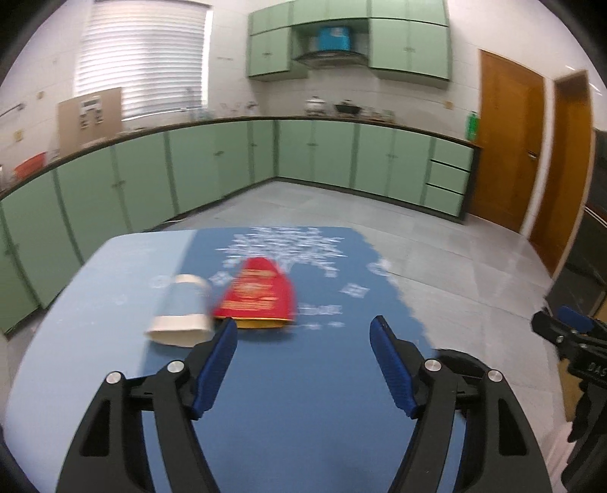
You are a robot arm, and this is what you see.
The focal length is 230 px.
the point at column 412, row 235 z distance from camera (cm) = 154
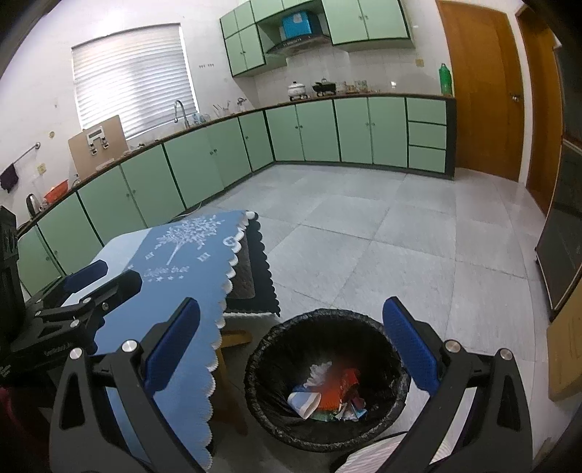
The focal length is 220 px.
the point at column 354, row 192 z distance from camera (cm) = 167
